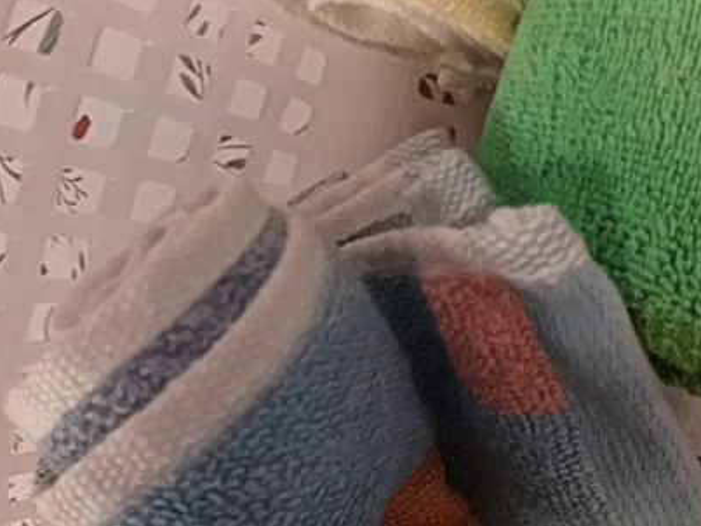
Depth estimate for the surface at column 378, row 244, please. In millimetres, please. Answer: The depth is 71 mm.
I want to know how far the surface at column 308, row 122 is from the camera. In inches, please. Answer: 4.7 in or so.
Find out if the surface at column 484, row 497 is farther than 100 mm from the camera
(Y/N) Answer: N.
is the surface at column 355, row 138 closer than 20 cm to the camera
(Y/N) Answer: Y.
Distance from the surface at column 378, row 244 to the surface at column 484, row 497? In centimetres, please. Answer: It comes to 3.4 cm.
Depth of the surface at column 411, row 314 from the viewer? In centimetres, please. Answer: Looks like 6.8 cm.
